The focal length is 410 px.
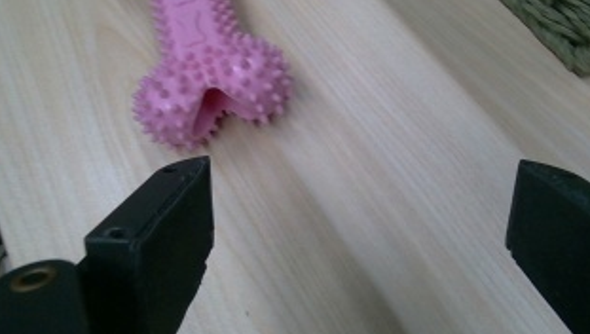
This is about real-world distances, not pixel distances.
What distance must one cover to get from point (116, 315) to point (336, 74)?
0.130m

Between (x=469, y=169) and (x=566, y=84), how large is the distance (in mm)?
56

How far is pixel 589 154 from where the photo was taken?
5.79 inches

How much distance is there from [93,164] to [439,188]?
137 mm

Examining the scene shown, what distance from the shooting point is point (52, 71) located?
19.2cm

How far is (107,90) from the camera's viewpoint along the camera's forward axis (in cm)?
18.5

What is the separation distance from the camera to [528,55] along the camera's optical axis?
0.538 feet

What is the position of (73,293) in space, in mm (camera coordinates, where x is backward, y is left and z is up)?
(-60, 31, -18)

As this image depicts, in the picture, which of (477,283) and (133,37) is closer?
(477,283)

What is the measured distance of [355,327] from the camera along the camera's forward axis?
13.8 cm

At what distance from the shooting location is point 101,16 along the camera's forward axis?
7.88 inches

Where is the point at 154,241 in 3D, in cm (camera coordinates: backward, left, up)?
(-7.0, 2.3, -1.2)

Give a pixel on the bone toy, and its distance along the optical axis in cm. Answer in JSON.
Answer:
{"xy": [198, 27], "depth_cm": 15.5}

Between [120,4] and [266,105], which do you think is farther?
[120,4]

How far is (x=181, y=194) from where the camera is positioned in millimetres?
80

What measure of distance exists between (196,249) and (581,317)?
0.074 meters

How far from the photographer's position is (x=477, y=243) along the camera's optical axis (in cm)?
14.2
